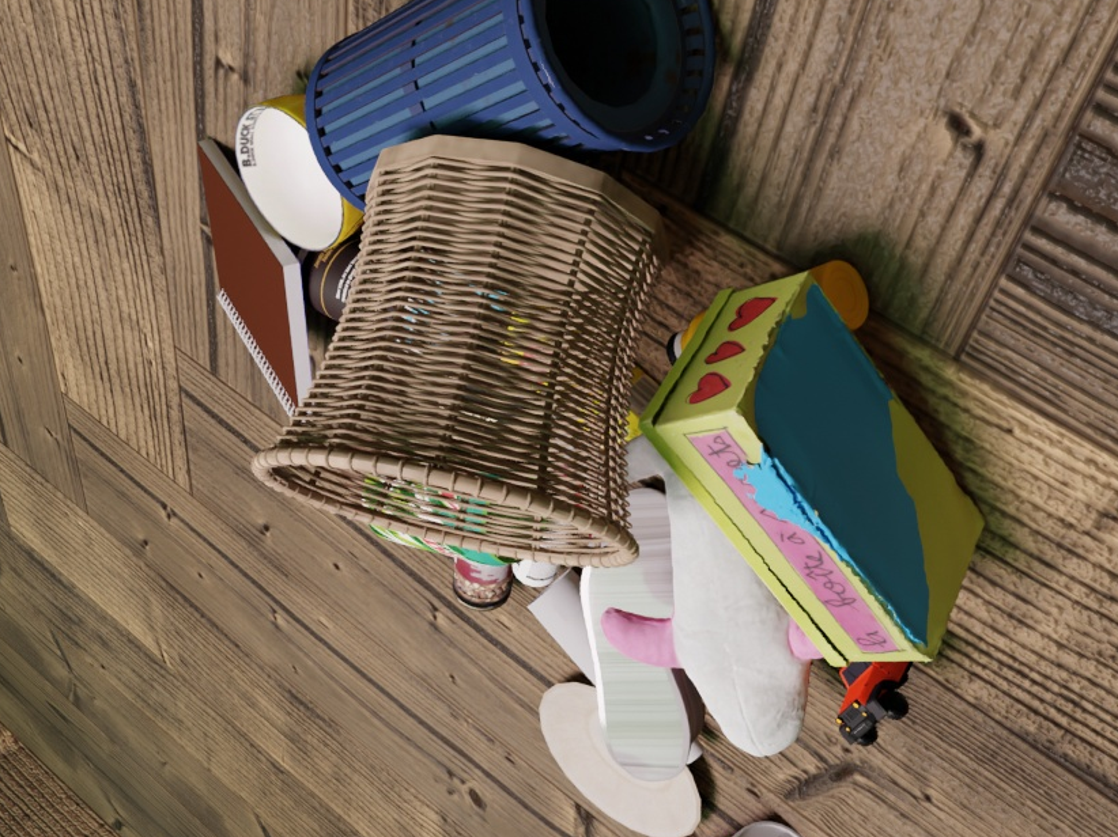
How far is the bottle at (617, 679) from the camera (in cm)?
109.0
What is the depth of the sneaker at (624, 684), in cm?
100.2
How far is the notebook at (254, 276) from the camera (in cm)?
108.3
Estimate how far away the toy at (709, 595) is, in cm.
88.3
